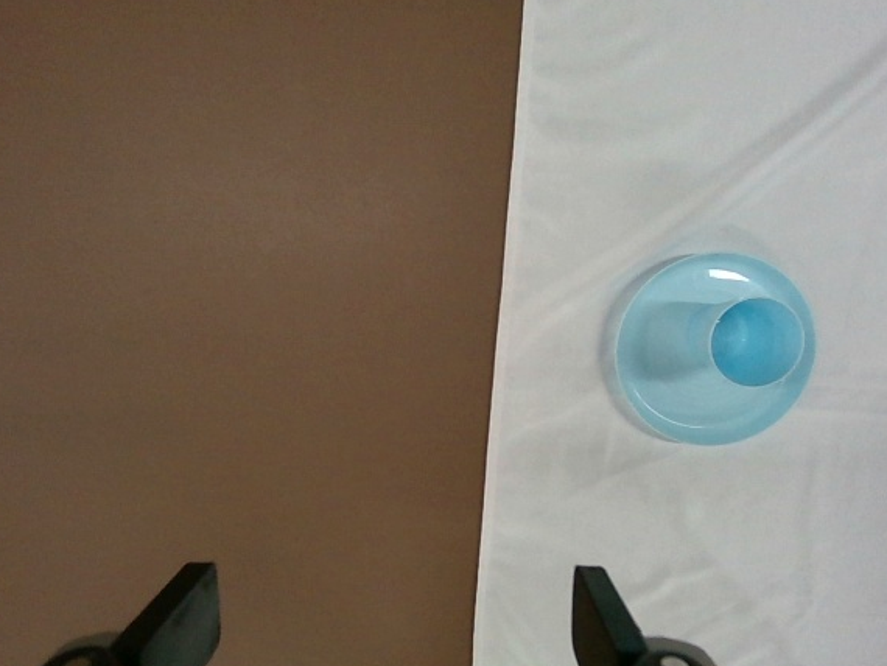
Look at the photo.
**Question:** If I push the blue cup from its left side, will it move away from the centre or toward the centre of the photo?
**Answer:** Away from the centre

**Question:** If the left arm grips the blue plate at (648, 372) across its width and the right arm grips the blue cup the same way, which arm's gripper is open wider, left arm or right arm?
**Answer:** Left arm

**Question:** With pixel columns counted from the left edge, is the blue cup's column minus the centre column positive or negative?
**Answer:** Positive

